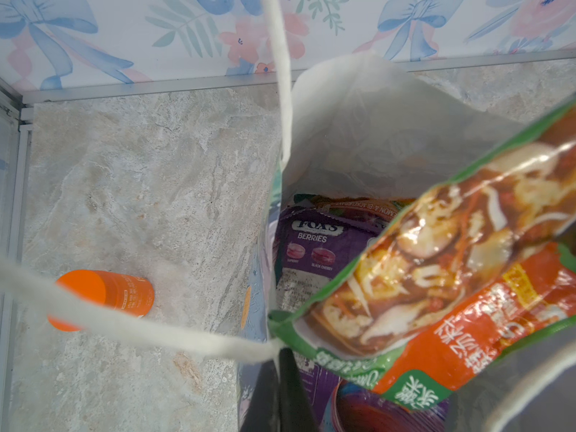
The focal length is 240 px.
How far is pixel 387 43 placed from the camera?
1.510 feet

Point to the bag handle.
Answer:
(166, 331)

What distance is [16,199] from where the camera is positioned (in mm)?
338

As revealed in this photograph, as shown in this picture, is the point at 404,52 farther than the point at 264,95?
Yes

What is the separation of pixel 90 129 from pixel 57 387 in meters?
0.331

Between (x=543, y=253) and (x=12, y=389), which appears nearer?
(x=543, y=253)

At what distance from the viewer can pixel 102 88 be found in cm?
39.9

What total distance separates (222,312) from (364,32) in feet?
1.603

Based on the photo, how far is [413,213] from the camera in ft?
0.245

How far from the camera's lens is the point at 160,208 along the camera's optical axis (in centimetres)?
34.8

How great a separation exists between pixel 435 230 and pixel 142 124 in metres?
0.436

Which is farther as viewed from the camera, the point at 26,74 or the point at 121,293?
the point at 26,74

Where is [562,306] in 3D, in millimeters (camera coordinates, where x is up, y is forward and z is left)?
(-31, 91, -101)

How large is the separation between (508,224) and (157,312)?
1.164 feet

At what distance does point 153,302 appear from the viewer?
31.3 cm

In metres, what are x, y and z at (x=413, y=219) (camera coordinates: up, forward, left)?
(-0.001, 0.075, -0.038)

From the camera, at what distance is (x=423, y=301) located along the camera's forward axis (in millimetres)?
81

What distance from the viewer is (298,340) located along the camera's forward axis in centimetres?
8.4
